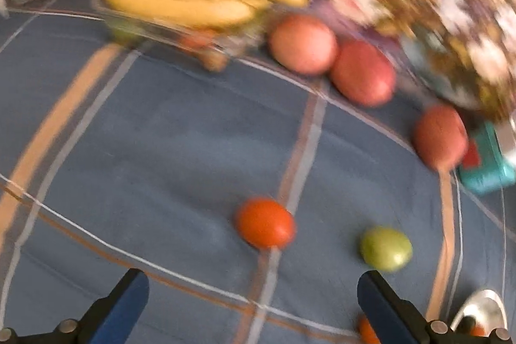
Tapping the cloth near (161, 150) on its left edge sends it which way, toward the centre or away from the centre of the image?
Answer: toward the centre
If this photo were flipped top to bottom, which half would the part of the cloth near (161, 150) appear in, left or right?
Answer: left
